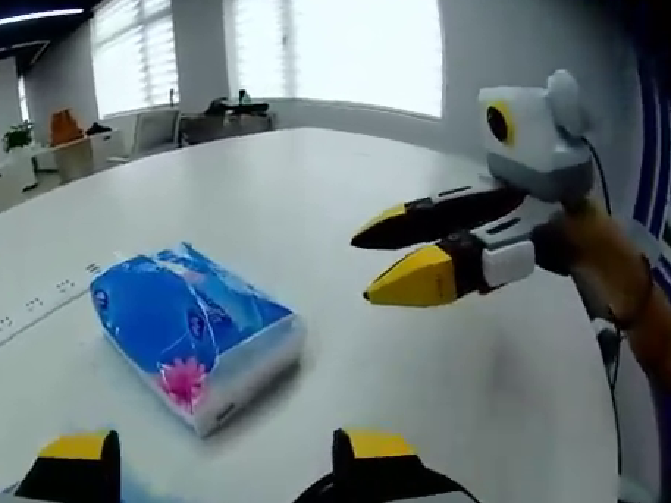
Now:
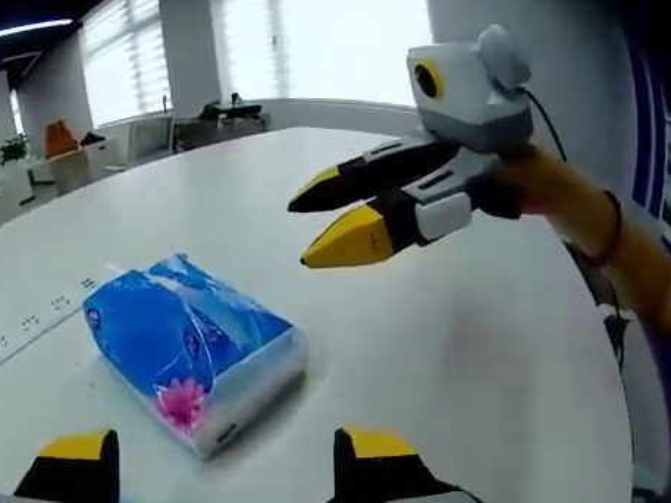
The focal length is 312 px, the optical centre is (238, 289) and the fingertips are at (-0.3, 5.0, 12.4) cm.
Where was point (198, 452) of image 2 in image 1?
[198, 429]
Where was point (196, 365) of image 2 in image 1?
[198, 345]
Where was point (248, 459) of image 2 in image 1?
[245, 437]
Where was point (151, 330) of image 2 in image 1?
[156, 312]
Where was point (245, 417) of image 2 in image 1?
[244, 397]
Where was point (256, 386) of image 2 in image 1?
[255, 367]
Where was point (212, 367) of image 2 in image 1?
[215, 346]
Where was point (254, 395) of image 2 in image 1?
[253, 376]
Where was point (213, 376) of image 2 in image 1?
[215, 355]
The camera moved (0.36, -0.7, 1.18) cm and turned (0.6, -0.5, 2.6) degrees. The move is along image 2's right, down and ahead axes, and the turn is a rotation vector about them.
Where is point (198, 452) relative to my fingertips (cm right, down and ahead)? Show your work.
In image 1: (198, 429)
Lens distortion: too large to triangulate
Estimated depth ~ 16.0 cm
Right of the camera ~ -2.3 cm
Down from the camera ~ 9.3 cm
Offset = (right, down, depth) - fingertips = (-2.3, 9.3, 16.0) - (-0.3, 5.0, 12.4) = (-2.0, 4.3, 3.6) cm
Is that point where the fingertips would close? no
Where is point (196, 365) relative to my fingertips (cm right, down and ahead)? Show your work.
In image 1: (198, 345)
Lens distortion: too large to triangulate
Estimated depth ~ 16.0 cm
Right of the camera = (x - centre x) * depth / focal length = (196 - 238) * 16.0 / 312 = -2.2 cm
Down from the camera = (y - centre y) * depth / focal length = (365 - 289) * 16.0 / 312 = 3.9 cm
Offset = (right, down, depth) - fingertips = (-2.2, 3.9, 16.0) - (-0.3, 5.0, 12.4) = (-1.9, -1.1, 3.6) cm
Is that point where the fingertips would close? no
